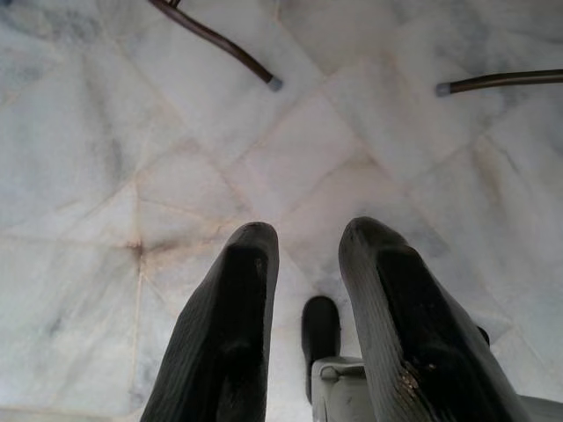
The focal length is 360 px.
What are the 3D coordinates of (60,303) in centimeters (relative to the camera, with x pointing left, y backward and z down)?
(42.3, -66.1, 18.2)

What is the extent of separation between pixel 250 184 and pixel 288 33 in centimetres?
32.2

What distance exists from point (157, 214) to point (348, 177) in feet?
1.229

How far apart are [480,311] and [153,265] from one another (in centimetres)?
61.1

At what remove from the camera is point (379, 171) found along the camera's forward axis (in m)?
0.676

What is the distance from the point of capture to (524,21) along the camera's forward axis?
0.852 m

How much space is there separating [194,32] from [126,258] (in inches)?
16.95

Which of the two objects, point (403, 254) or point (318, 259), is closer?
point (403, 254)

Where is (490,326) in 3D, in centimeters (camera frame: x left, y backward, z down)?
(-37.2, -63.8, 21.7)

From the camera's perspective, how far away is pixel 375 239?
8.3 centimetres

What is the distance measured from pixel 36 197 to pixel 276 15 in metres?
0.604

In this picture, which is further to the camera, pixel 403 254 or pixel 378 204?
pixel 378 204

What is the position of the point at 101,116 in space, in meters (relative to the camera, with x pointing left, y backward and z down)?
(0.368, -0.709, -0.183)

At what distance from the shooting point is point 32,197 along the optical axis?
0.691 metres

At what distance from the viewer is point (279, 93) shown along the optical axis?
2.298 ft

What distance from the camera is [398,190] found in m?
0.670

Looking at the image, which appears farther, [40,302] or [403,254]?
[40,302]

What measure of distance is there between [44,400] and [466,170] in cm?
89.2

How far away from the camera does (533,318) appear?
0.638m

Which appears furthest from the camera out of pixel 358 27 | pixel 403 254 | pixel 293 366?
pixel 358 27

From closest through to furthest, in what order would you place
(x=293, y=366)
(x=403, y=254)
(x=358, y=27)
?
(x=403, y=254) < (x=293, y=366) < (x=358, y=27)

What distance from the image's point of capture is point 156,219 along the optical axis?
68.2cm

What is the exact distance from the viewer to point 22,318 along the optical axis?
25.93 inches
